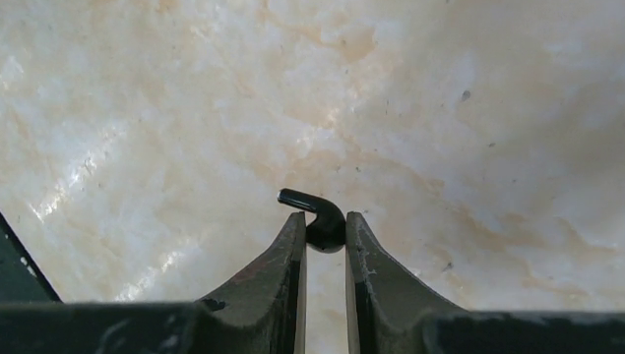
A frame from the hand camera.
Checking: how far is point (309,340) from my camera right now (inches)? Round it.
10 inches
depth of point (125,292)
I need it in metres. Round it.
0.29 metres
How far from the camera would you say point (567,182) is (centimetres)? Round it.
18 centimetres
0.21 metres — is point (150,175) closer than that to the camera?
no
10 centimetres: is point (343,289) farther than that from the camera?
yes
